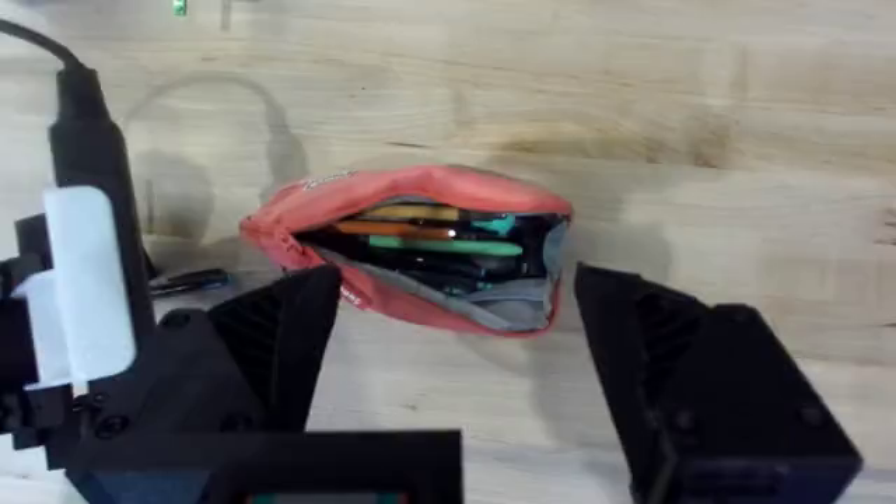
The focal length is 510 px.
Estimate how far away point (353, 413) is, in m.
0.423
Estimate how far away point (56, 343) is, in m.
0.243
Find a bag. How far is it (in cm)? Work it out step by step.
Position in the image: (508, 307)
Opposite edges: (254, 214), (559, 265)
Size in pixels = sqrt((559 - 254)**2 + (265 - 214)**2) = 309 px
Actual size ~ 20.9 cm
Distance from the camera = focal length * actual size / size in pixels = 510 * 20.9 / 309 = 34.5 cm
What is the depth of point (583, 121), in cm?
38.9
